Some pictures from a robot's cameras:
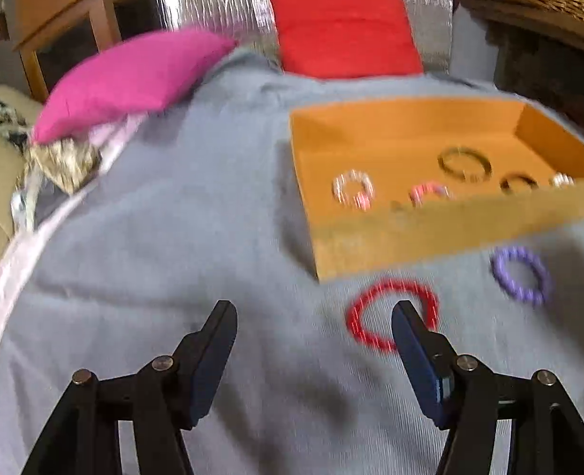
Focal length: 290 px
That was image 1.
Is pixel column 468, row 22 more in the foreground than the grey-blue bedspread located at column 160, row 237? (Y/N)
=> N
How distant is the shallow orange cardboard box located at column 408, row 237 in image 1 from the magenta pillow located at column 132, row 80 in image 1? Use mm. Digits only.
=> 448
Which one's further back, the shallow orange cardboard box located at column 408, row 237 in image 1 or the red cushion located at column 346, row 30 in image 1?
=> red cushion
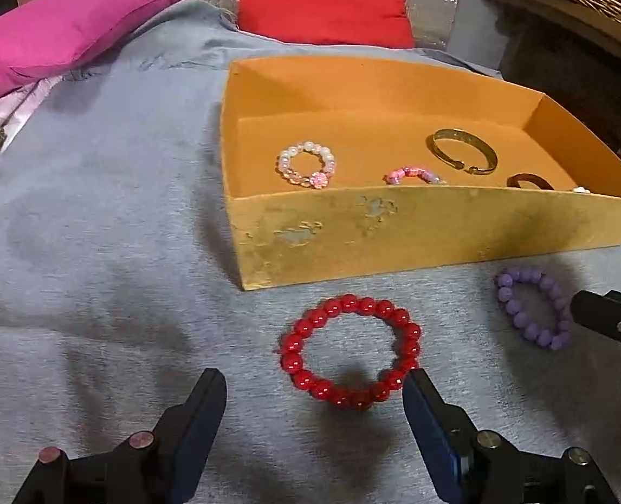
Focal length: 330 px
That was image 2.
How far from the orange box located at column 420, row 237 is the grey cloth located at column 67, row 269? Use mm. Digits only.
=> 217
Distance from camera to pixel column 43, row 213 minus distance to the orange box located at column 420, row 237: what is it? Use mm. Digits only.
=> 51
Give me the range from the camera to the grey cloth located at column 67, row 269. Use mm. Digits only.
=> 177
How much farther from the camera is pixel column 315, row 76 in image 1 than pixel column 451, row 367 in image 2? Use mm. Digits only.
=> 520
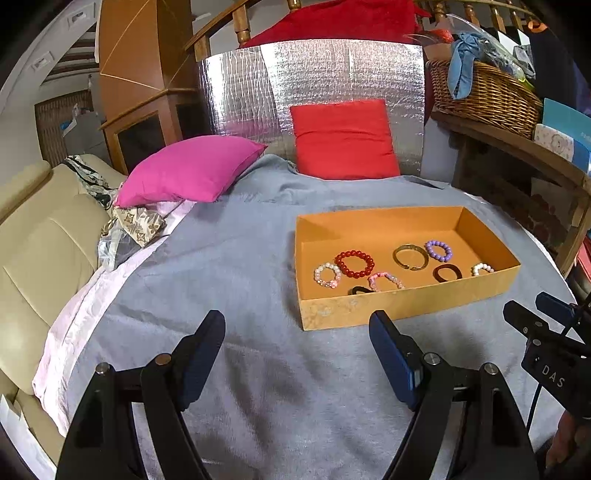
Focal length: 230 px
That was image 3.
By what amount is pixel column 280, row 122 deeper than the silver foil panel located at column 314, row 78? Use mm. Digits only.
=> 143
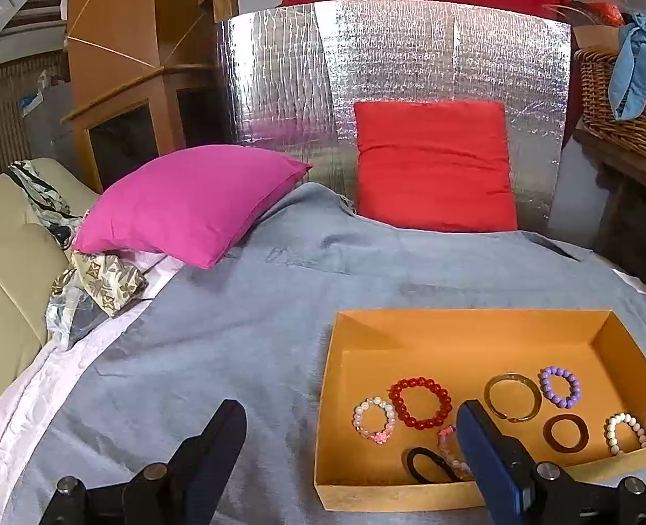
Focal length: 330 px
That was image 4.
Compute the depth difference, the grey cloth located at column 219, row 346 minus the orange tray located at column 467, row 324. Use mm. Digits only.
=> 75
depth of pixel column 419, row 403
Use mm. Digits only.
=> 305
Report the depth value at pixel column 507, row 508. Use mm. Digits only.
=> 54
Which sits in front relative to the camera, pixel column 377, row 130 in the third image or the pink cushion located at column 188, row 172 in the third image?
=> pink cushion located at column 188, row 172 in the third image
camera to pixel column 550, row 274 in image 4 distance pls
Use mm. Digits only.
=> 495
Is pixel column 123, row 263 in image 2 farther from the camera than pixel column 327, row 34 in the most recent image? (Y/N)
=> N
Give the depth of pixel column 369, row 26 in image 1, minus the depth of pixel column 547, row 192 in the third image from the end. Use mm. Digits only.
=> 497
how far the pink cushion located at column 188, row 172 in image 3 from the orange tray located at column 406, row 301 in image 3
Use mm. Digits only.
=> 512
